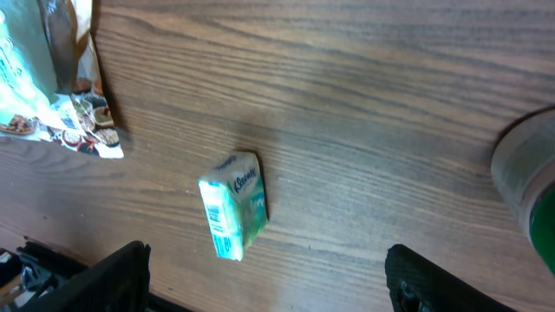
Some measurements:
To slip past the green lid without contact, should the gripper travel along the left or right part of the frame?
left
Dragging the mouse pointer from the tissue packet at [231, 185] to the green lid in this image, which way would it move, left or right?
right
Would a student be correct in claiming the camera is closer to the tissue packet at [231, 185] than to the green lid?
no
